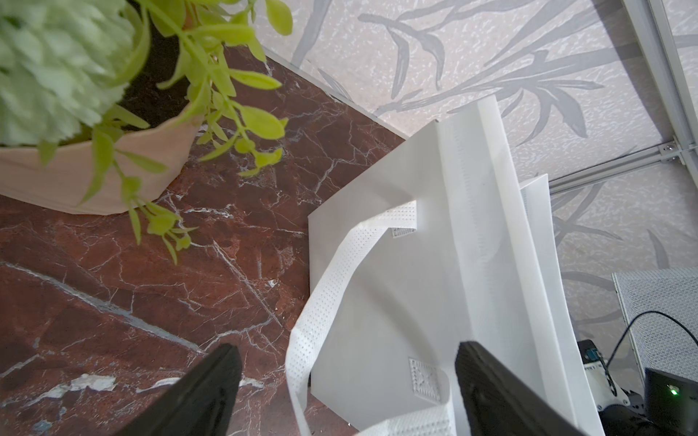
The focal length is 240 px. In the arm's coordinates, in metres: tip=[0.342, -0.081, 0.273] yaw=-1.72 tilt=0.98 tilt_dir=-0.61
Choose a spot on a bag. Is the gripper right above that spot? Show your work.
Bag: at (440, 282)
Going straight down, the gripper lands at: (291, 342)
Error right in the image ~ 0.091 m
Error up in the image ~ 0.034 m
Image right, in the arm's axes = (cos(yaw), sin(yaw)) = (cos(-1.72), sin(-1.72)) = (-0.149, -0.989)
Image up, in the arm's axes = (-sin(yaw), cos(yaw)) = (0.989, -0.149)
Move = error right * image right + error up * image up = 0.091 * (-0.149, -0.989) + 0.034 * (0.989, -0.149) = (0.020, -0.095) m
Goal = tip + move = (0.342, -0.081) + (0.020, -0.095) = (0.362, -0.176) m
Distance to move = sqrt(0.020**2 + (-0.095)**2) = 0.097 m
Lined up (within 0.02 m)? 0.097 >= 0.02, so no
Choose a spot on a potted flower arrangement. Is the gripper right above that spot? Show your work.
Potted flower arrangement: at (59, 41)
Going straight down, the gripper lands at: (291, 342)
Error right in the image ~ -0.093 m
Error up in the image ~ 0.068 m
Image right, in the arm's axes = (cos(yaw), sin(yaw)) = (cos(-1.72), sin(-1.72)) = (-0.149, -0.989)
Image up, in the arm's axes = (-sin(yaw), cos(yaw)) = (0.989, -0.149)
Move = error right * image right + error up * image up = -0.093 * (-0.149, -0.989) + 0.068 * (0.989, -0.149) = (0.081, 0.082) m
Goal = tip + move = (0.342, -0.081) + (0.081, 0.082) = (0.423, 0.001) m
Distance to move = sqrt(0.081**2 + 0.082**2) = 0.115 m
Lined up (within 0.02 m)? 0.115 >= 0.02, so no
